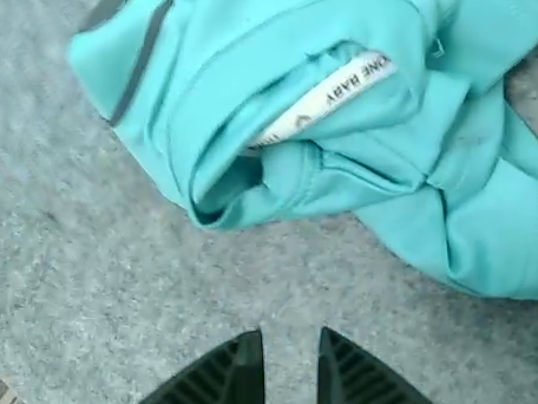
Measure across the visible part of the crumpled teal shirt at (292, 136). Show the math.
Actual span ~ 16.3 cm
Edges: (118, 136), (536, 136)
Apparent span = 536 - 118 = 418 px
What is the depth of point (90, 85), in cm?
20.0
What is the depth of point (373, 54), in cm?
16.9
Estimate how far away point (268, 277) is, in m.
0.23
